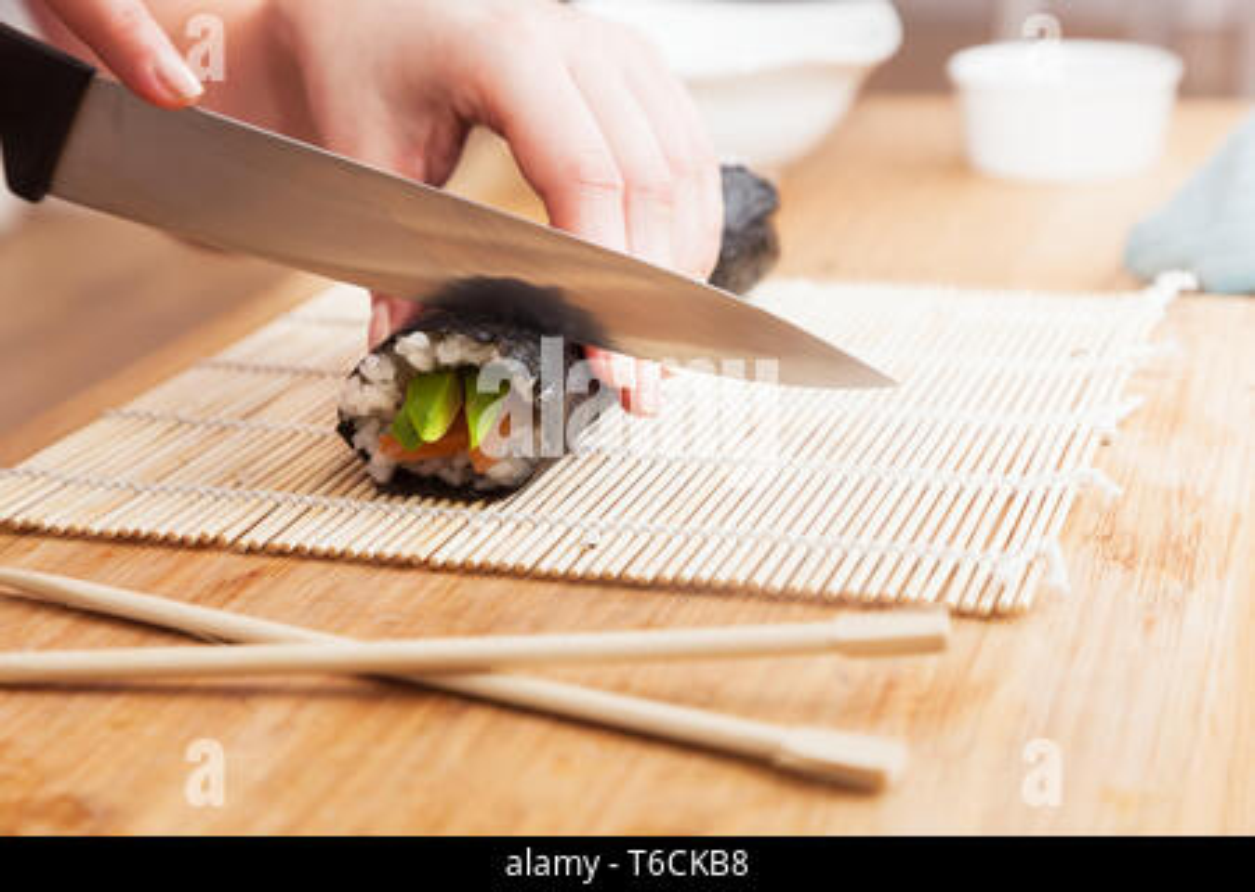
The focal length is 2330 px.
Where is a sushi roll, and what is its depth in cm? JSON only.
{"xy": [506, 374], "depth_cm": 51.7}
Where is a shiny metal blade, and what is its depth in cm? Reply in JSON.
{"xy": [414, 241], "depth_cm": 52.3}
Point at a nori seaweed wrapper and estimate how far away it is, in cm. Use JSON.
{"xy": [508, 349], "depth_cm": 51.9}
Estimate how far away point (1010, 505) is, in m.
0.511
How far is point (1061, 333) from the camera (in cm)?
61.8
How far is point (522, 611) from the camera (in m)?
0.485
